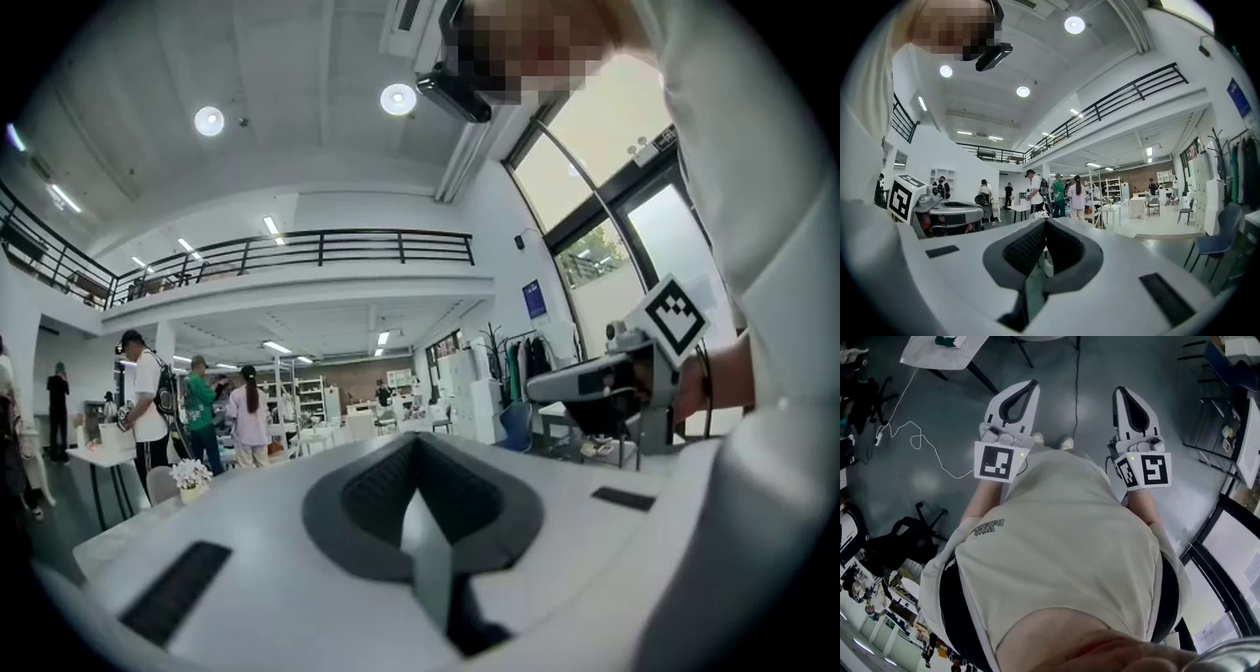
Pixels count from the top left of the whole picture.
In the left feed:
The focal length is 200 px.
The railed balcony at (302, 242) lies at roughly 2.7 m from the camera.
The spot at (493, 301) is at a depth of 3.1 m.
The distance from the camera to the spot at (396, 249) is 3.0 m.
From the viewpoint, the spot at (465, 166) is farther than the spot at (558, 211) by approximately 0.9 m.
